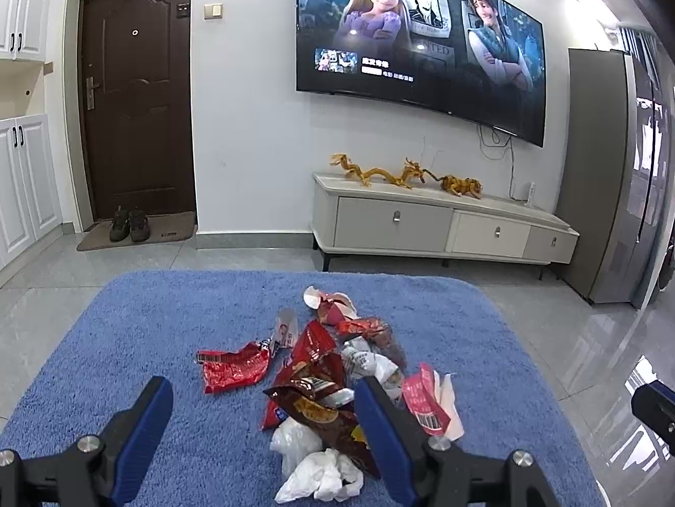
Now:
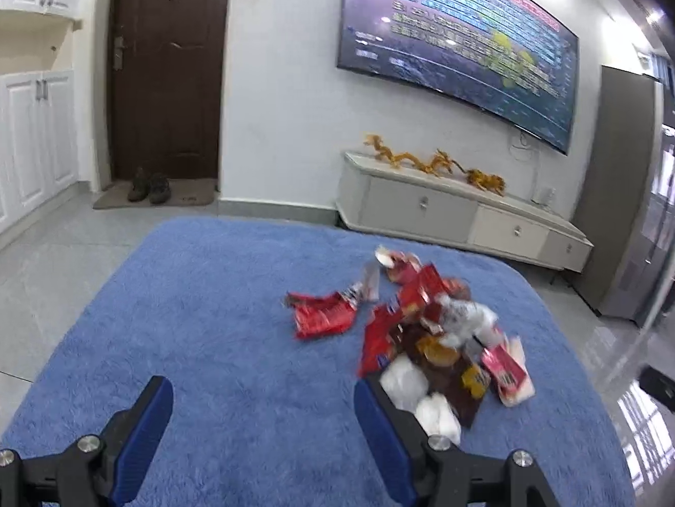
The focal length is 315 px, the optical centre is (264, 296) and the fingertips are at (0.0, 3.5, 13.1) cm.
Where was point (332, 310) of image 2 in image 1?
[248, 361]
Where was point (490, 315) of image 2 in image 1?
[385, 366]
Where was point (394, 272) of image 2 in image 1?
[322, 312]
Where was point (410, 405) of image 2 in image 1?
[296, 459]
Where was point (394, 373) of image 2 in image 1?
[282, 430]
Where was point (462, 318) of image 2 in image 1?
[358, 369]
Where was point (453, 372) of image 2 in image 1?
[345, 428]
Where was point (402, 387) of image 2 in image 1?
[289, 443]
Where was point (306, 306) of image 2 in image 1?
[216, 361]
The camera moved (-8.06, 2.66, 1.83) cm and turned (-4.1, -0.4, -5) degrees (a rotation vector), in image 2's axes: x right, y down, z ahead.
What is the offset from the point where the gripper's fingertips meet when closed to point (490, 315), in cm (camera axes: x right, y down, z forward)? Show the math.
In image 1: (385, 366)
Lens distortion: too large to triangulate
Depth: about 19.8 cm
Right of the camera: about 17.5 cm
Down from the camera: about 1.5 cm
From the fingertips = (right, down, depth) - fingertips = (17.5, 1.5, 19.8) - (0.0, 3.5, 13.1) = (17.5, -2.0, 6.7) cm
Would closing now pinch that exact spot? no
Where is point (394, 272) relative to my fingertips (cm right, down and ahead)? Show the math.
In image 1: (322, 312)
Lens distortion: too large to triangulate
Depth: about 33.5 cm
Right of the camera: about 14.8 cm
Down from the camera: about -2.8 cm
From the fingertips = (right, down, depth) - fingertips = (14.8, -2.8, 33.5) - (0.0, 3.5, 13.1) = (14.8, -6.3, 20.4) cm
Would closing now pinch that exact spot? no
